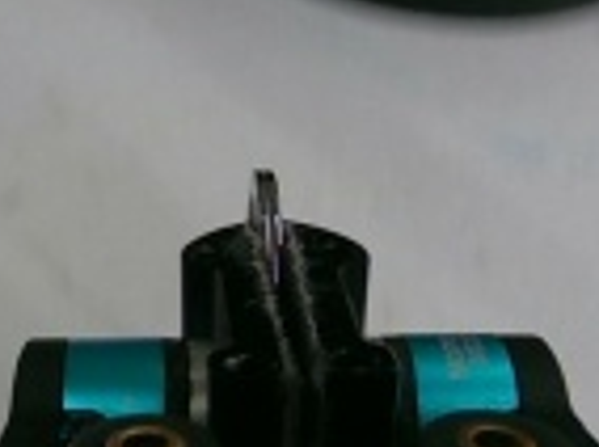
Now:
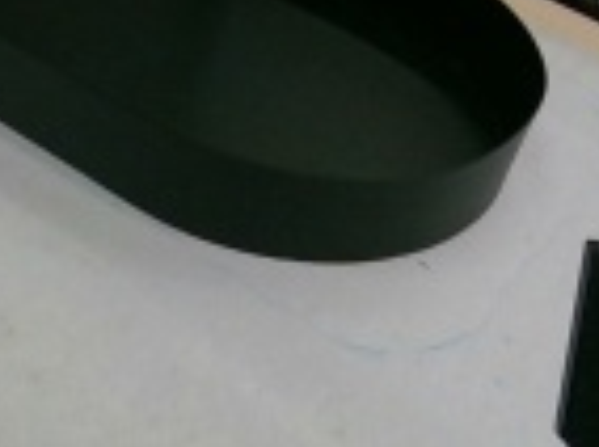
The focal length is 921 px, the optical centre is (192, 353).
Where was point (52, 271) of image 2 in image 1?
[114, 36]
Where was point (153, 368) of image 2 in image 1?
[240, 169]
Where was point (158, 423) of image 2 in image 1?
hidden
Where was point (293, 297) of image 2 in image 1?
[424, 73]
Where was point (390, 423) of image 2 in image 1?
[542, 249]
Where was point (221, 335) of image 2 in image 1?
[329, 124]
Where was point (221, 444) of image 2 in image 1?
hidden
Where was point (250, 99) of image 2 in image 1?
out of view
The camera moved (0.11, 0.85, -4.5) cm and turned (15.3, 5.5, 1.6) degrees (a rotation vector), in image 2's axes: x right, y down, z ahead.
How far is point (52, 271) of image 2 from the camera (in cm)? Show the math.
Match in image 1: (114, 36)
Lens distortion: small
Without the rotation = (114, 36) rotated by (-15.3, -5.5, -1.6) degrees = (25, 295)
Shift in x = 25 - 52 = -27 px
Pixels from centre = 25 - 192 = -167 px
Depth = (focal length * move right - pixels from centre * move ahead) / shift = (921 * 0.11 - (-167) * (-4.5)) / (-27) = (101.31 - 751.5) / (-27) = -650.19 / (-27) = 24.1 cm
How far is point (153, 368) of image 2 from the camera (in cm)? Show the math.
Match in image 1: (240, 169)
Lens distortion: small
Without the rotation = (240, 169) rotated by (-15.3, -5.5, -1.6) degrees = (149, 418)
Shift in y = 418 - 368 = 50 px
Pixels from centre = 418 - 353 = 65 px
Depth = (focal length * move down - pixels from centre * move ahead) / shift = (921 * 0.85 - 65 * (-4.5)) / 50 = (782.85 - (-292.5)) / 50 = 1075.35 / 50 = 21.5 cm
